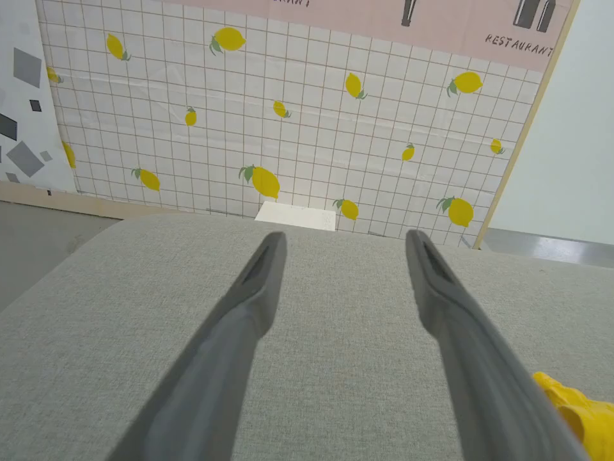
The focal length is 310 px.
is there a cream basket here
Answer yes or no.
no

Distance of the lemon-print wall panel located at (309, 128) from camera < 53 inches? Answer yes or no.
yes

